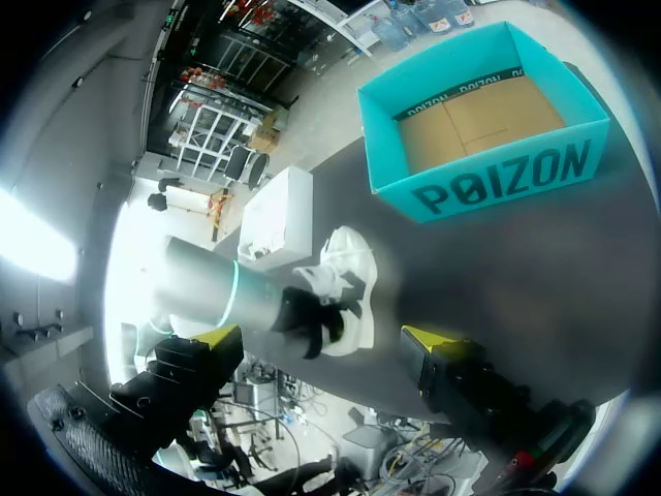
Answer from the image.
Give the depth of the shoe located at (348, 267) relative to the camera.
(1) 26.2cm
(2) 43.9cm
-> 2
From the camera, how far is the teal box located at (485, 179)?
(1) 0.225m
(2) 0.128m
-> 1
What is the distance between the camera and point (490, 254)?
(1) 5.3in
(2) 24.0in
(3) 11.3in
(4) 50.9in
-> 3
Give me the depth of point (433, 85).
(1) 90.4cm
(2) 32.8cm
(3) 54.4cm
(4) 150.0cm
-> 2
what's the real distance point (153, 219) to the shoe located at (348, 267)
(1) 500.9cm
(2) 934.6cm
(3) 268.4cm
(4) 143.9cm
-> 1
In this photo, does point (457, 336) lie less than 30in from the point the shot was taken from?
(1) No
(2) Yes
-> 2
